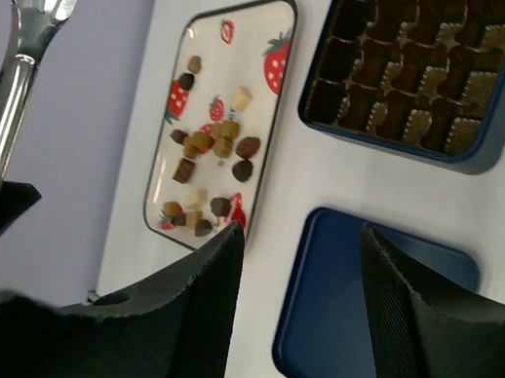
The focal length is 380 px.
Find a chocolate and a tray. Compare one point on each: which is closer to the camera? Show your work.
Chocolate: pixel (249, 147), depth ≈ 48.3 cm
Tray: pixel (224, 92), depth ≈ 55.3 cm
Compare the depths: 48.3 < 55.3
Answer: chocolate
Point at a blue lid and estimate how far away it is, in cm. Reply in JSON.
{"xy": [322, 345], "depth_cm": 39.1}
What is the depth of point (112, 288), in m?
0.689
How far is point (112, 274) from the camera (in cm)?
69.7
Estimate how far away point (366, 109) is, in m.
0.359
